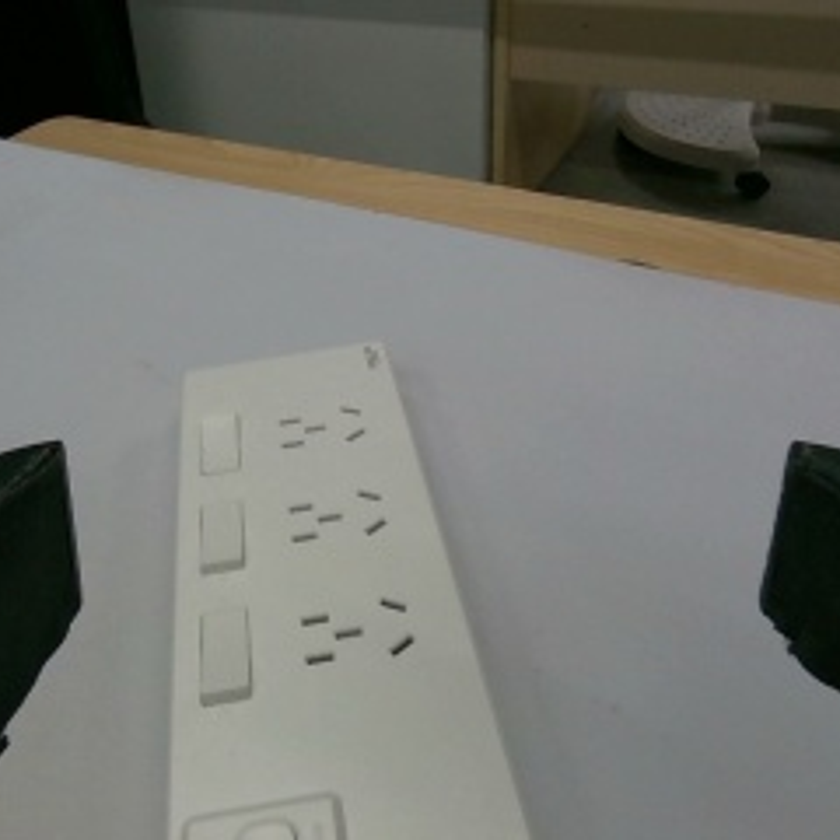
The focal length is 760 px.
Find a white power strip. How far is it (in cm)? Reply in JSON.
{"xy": [337, 743], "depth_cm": 19.3}
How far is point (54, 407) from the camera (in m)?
0.346
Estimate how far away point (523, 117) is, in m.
1.564
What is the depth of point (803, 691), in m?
0.216
